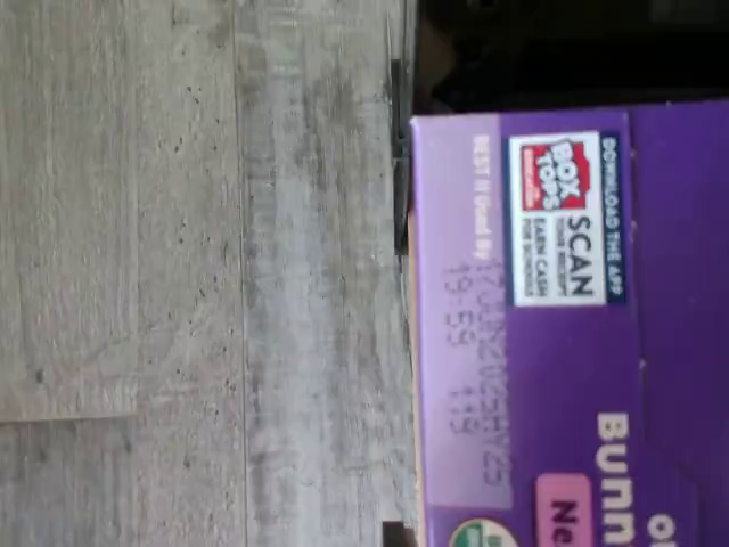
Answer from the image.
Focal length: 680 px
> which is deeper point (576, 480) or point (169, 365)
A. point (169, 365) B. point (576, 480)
A
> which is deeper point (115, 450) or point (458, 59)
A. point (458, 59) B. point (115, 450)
B
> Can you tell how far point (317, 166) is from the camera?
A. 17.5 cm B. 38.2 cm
B
